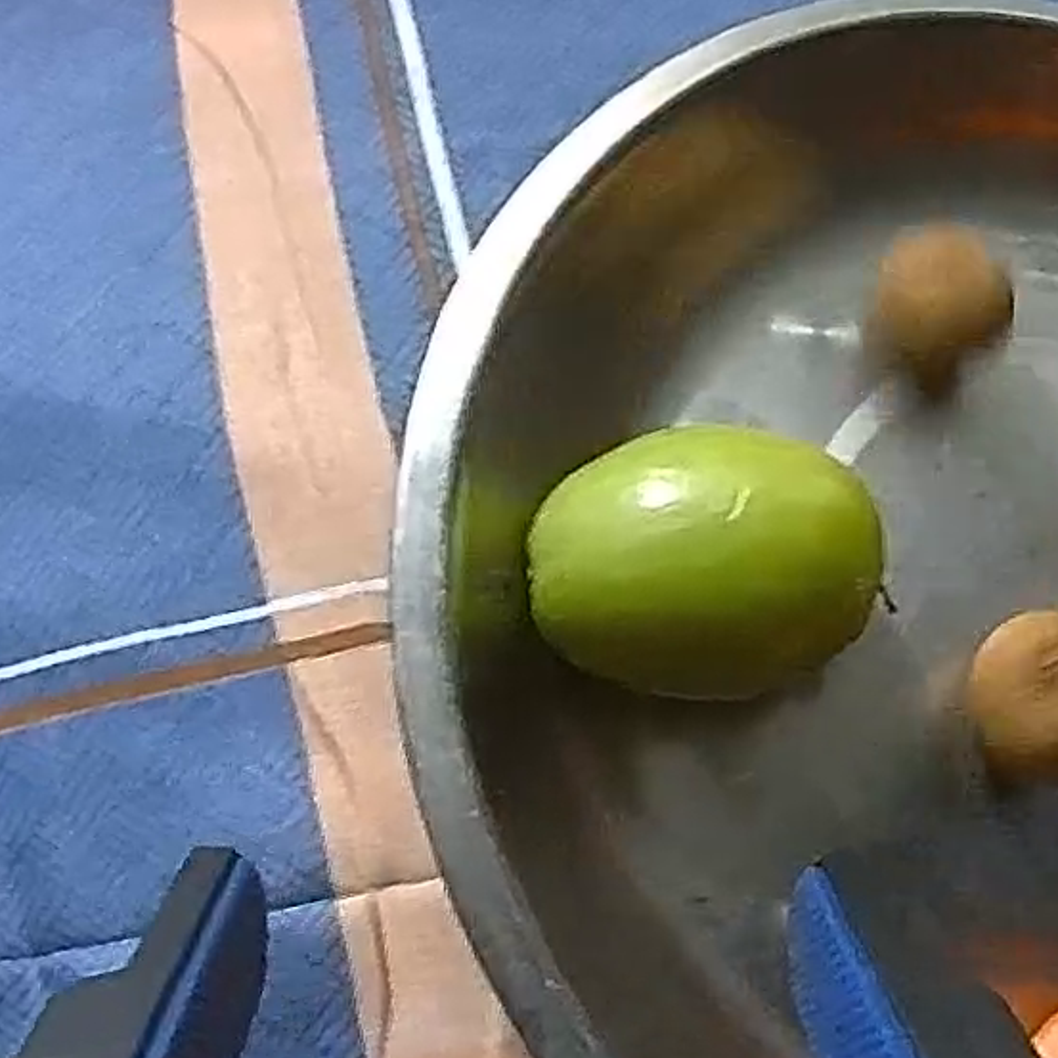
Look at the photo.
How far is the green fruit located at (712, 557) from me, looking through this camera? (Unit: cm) 16 centimeters
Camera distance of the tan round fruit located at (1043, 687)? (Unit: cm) 17 centimeters
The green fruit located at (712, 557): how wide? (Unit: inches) 2 inches
